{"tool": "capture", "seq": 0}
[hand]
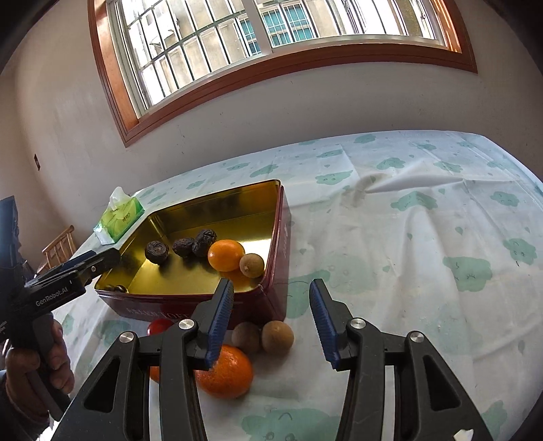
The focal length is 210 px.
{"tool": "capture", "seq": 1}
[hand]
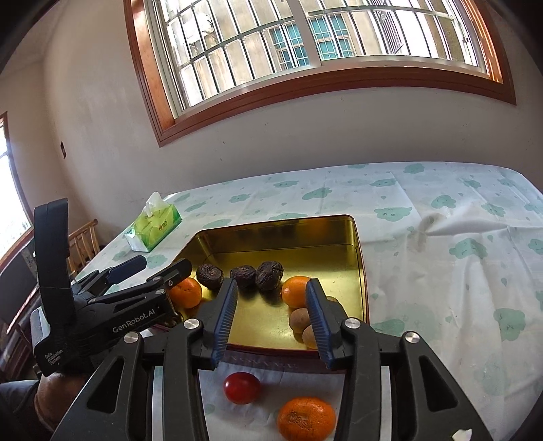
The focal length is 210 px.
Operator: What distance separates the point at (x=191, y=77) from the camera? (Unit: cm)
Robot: Approximately 80.5 centimetres.
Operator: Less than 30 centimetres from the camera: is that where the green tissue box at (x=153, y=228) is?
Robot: Nope.
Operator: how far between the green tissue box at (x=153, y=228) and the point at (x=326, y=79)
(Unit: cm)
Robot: Approximately 62.7 centimetres.
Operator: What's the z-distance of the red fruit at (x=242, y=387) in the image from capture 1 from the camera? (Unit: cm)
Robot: Approximately 12.9 centimetres.
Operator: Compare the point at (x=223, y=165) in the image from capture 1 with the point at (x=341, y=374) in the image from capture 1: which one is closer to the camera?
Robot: The point at (x=341, y=374) in the image from capture 1.
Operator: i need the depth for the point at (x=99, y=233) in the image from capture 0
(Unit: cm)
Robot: Approximately 40.5 centimetres.
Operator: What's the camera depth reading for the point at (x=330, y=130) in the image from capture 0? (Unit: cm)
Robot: Approximately 59.7 centimetres.
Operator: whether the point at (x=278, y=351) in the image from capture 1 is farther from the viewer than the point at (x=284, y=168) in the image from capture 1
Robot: Nope.
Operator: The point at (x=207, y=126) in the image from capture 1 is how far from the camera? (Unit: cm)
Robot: Approximately 72.6 centimetres.
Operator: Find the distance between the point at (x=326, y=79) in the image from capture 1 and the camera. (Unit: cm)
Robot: Approximately 48.6 centimetres.
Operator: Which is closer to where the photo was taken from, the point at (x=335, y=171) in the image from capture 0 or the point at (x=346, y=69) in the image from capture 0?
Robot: The point at (x=335, y=171) in the image from capture 0.
